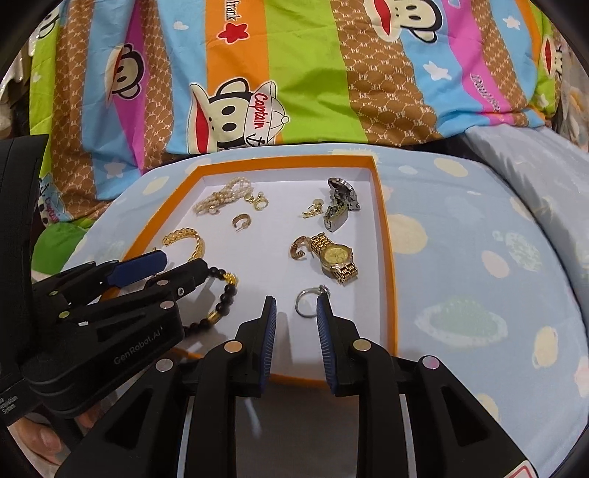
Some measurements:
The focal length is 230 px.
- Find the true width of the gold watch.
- 2.3 centimeters.
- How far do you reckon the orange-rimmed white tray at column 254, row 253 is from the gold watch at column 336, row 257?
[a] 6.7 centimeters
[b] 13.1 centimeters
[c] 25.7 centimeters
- [a]
